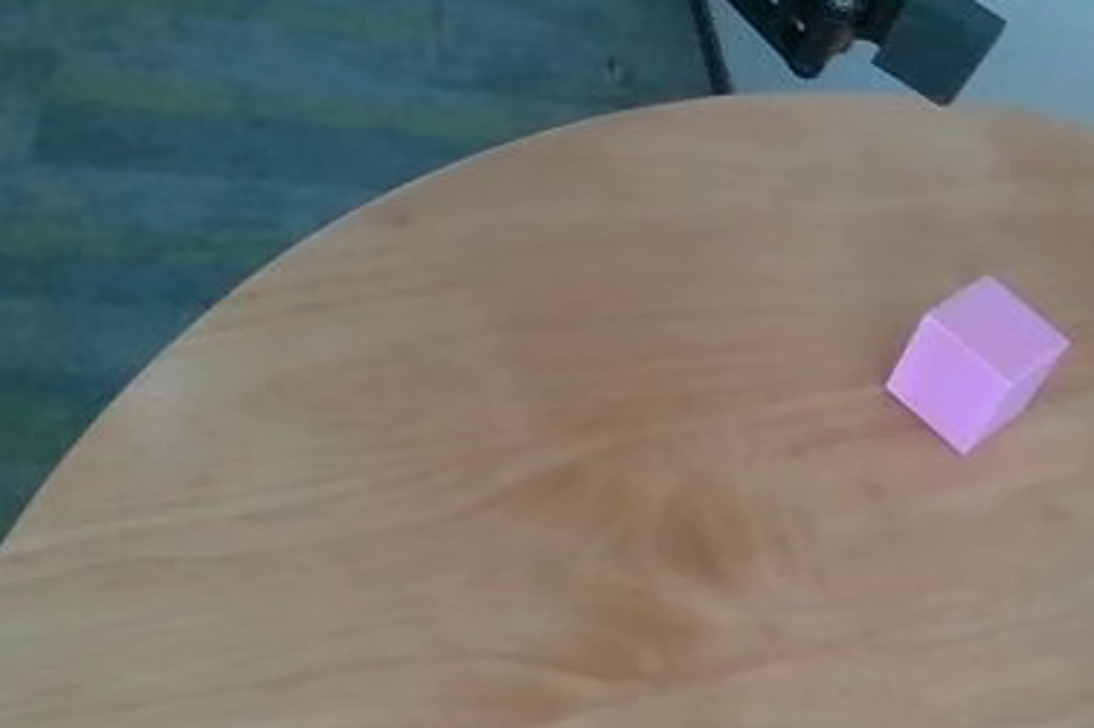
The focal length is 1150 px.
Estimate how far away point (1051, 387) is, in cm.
34.4
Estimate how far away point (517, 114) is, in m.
1.577
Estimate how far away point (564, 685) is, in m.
0.256
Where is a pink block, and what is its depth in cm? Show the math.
Location: (982, 349)
Edge pixels: (923, 421), (1025, 302)
Size in pixels = √((1025 − 923)² + (421 − 302)²) = 157 px
True size ≈ 4.2 cm
Distance from the camera = focal length × true size / size in pixels = 1150 × 4.2 / 157 = 30.8 cm
